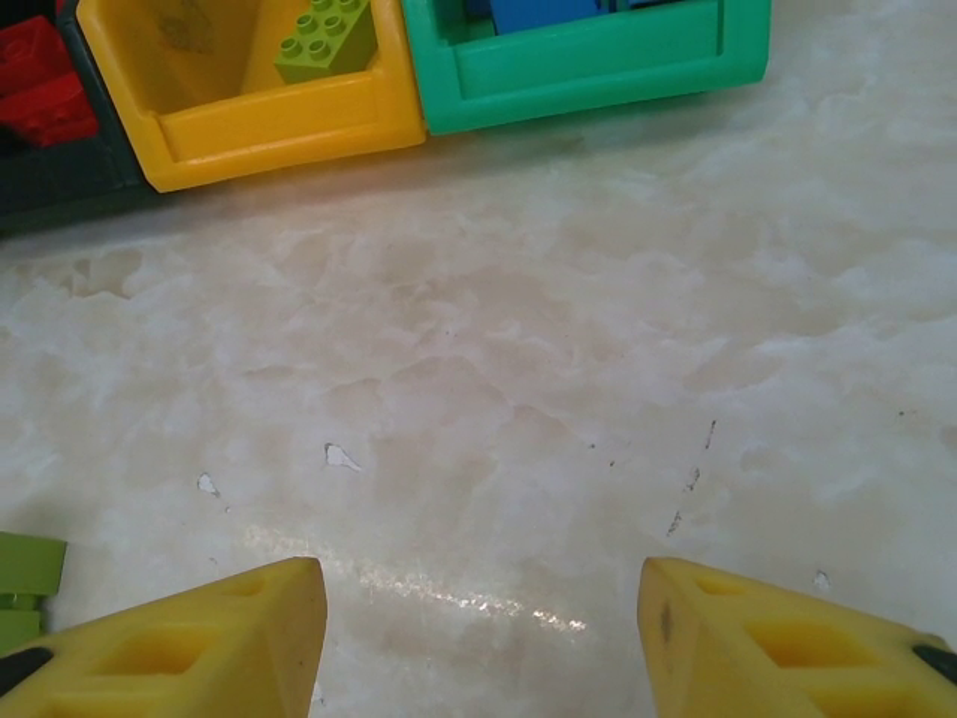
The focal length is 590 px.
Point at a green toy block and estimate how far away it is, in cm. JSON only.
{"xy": [32, 561], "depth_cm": 20.4}
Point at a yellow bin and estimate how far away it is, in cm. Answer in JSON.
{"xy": [207, 108], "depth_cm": 23.5}
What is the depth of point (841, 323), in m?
0.185
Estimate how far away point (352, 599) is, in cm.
18.6
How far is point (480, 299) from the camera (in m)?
0.220
